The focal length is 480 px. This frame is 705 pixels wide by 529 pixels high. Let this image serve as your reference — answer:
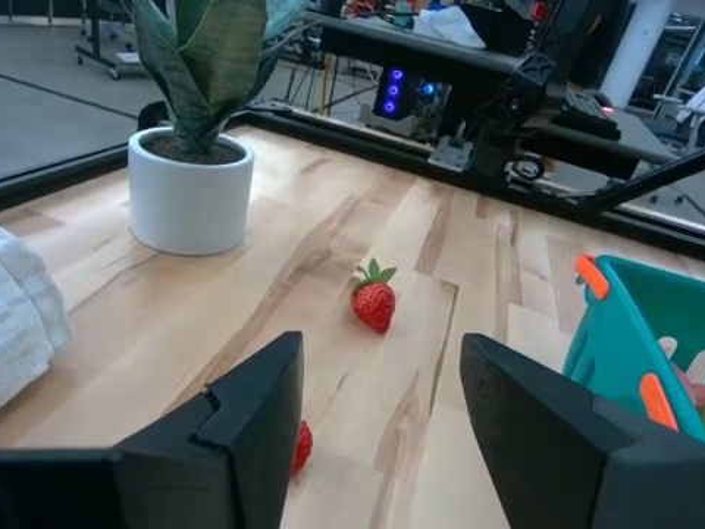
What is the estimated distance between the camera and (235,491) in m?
0.060

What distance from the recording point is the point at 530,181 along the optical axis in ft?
2.413

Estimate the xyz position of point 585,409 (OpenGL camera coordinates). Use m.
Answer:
(0.034, -0.021, -0.070)

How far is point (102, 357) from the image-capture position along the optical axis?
0.297 meters

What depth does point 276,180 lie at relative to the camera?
0.613m

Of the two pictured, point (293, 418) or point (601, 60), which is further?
point (601, 60)

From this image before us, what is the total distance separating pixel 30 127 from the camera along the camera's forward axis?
2.684 m

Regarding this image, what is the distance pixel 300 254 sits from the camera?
0.459 m

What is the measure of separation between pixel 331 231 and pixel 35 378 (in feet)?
1.021

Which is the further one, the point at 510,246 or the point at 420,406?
the point at 510,246

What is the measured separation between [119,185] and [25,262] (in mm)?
262

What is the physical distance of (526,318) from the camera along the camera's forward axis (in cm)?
44.7

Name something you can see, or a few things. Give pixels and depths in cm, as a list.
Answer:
- white pot [191, 188]: 38.3 cm
- small red strawberry [376, 300]: 37.8 cm
- tupperware [630, 315]: 24.8 cm

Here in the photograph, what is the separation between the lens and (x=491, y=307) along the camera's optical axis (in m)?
0.450

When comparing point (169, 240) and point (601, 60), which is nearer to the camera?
point (169, 240)

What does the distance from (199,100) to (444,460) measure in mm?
311

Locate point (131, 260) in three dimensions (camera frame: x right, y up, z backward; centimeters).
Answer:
(-18.4, 0.3, -39.1)

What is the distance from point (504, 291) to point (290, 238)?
0.728 feet
